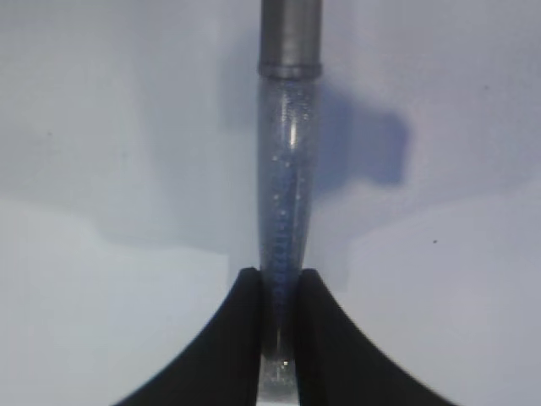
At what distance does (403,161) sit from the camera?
5.19 inches

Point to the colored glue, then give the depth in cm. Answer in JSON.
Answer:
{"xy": [287, 185], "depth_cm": 9.8}

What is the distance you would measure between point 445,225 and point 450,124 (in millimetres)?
34

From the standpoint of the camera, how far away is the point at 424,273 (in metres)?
0.147

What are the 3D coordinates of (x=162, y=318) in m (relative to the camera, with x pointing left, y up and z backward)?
(0.040, -0.048, -0.154)

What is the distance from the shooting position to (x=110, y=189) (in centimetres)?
13.5

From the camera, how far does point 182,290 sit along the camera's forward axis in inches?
5.89

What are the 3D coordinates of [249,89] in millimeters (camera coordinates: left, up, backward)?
(6, 30, -123)

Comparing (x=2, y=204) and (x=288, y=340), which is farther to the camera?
(x=2, y=204)

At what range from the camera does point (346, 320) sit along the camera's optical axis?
0.293 feet

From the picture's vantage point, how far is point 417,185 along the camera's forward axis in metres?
0.135

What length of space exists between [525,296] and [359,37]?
4.34 inches

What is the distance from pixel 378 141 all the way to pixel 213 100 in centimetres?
5.2

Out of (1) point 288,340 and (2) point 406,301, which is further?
(2) point 406,301

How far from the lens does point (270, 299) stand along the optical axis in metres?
0.108

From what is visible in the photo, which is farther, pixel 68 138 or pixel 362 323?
pixel 362 323

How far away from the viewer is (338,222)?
14.0 cm

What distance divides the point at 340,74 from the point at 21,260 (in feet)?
0.406
